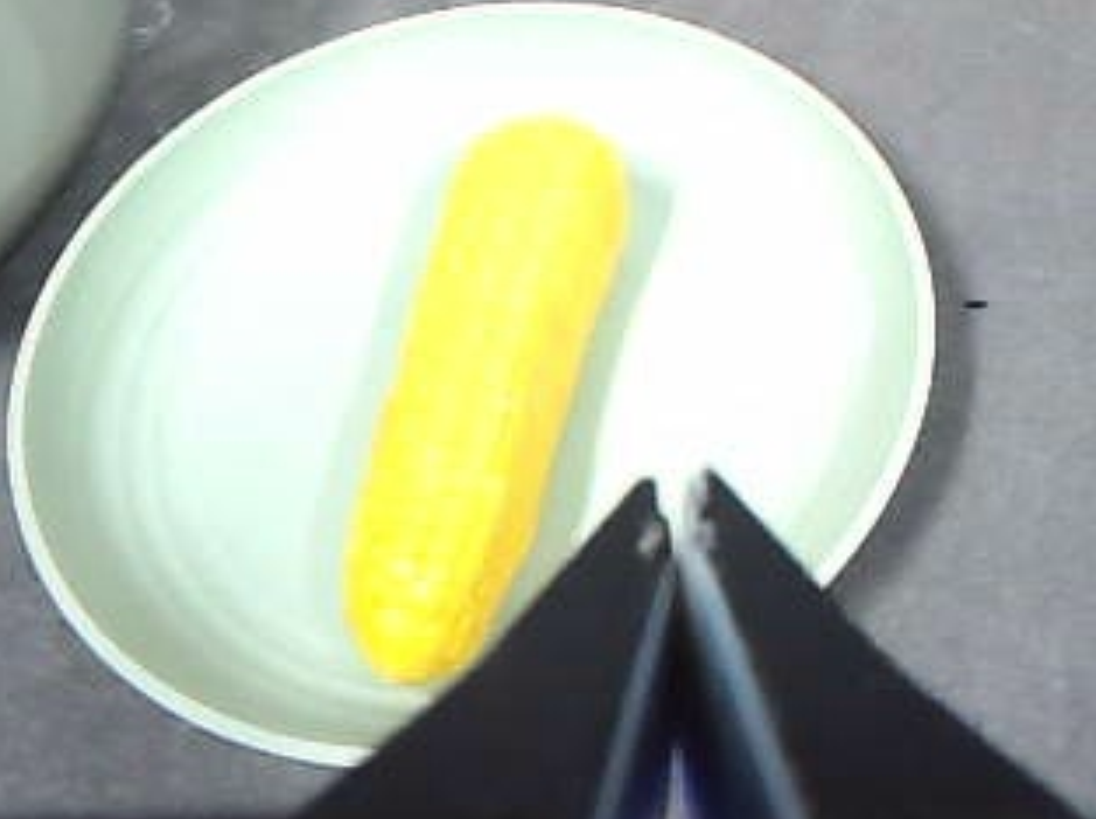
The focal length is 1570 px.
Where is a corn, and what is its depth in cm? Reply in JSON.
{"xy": [530, 232], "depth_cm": 33.9}
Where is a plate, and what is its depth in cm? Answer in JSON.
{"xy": [204, 365], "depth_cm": 36.6}
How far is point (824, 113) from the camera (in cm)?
37.5
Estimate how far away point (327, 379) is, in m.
0.36
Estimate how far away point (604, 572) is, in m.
0.11
